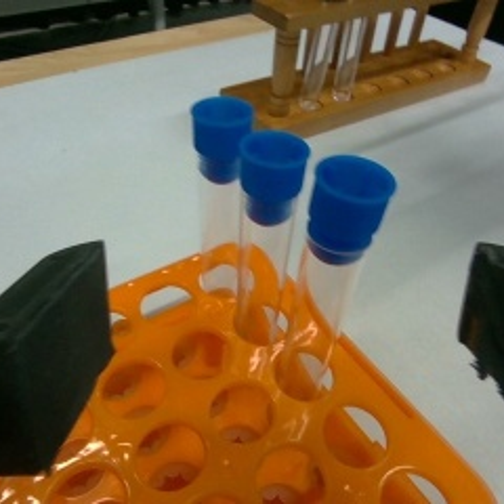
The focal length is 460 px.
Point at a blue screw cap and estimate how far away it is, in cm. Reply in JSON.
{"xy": [219, 112], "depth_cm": 12.0}
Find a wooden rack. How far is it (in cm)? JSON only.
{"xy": [418, 68], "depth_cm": 38.8}
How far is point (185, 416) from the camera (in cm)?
12.6
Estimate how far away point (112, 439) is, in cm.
12.1
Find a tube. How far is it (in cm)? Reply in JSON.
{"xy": [353, 192], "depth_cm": 9.3}
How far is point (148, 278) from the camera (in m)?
0.160
